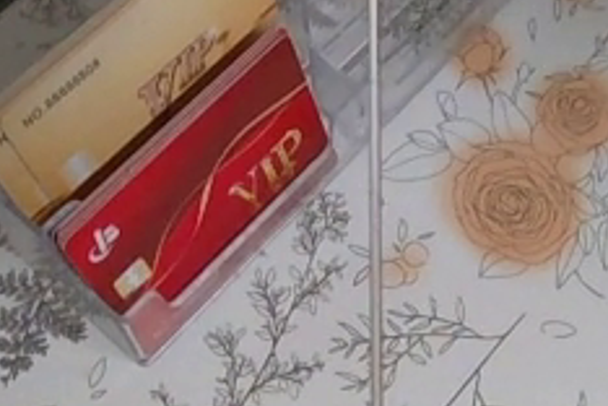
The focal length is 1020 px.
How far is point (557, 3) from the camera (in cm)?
36.0
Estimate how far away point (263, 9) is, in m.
0.29
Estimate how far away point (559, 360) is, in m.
0.31
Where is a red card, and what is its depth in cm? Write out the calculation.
Location: (172, 209)
Endpoints: (88, 284), (307, 87)
Span in the image = √((307 − 88)² + (284 − 87)²) = 295 px
Actual span ≈ 8.4 cm
Distance from the camera = focal length × actual span ÷ span in the image = 1020 × 8.4 ÷ 295 = 29.0 cm
